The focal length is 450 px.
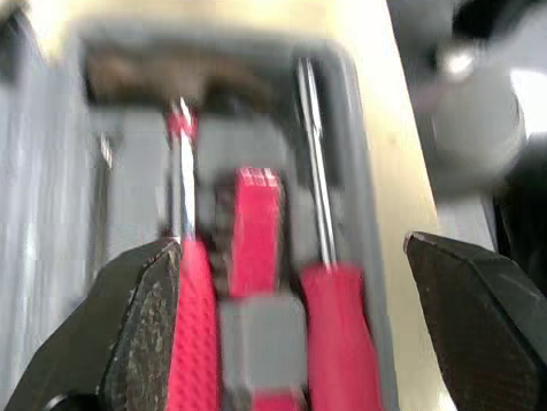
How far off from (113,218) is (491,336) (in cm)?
11.5

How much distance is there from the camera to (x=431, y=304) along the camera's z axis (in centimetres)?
9.4

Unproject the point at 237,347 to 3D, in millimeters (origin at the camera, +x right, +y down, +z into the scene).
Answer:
(-11, 45, 143)

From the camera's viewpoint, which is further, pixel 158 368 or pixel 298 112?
pixel 298 112

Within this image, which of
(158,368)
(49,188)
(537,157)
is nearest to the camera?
(158,368)

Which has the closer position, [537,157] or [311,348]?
[311,348]

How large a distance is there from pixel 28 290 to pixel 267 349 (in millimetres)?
75

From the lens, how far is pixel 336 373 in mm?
142

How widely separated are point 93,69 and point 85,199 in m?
0.048

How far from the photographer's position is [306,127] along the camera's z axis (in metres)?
0.176

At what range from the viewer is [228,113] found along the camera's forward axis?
0.167 metres

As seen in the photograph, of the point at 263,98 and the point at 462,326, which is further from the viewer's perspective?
the point at 263,98

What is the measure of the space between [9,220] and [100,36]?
0.074 m

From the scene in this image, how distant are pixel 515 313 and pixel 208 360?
9.7cm

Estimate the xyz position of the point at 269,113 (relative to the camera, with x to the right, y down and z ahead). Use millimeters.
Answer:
(-2, -35, 171)

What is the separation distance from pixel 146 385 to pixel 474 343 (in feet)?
0.177

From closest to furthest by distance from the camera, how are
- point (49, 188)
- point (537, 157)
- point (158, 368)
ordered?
point (158, 368) < point (49, 188) < point (537, 157)

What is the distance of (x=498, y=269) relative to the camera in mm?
76

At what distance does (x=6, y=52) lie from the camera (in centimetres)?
15.4

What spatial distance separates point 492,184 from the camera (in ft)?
1.067

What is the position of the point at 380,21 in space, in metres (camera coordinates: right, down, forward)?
(0.054, -0.092, 0.228)

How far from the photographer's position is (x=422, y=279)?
0.327 ft

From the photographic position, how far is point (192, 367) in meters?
0.137
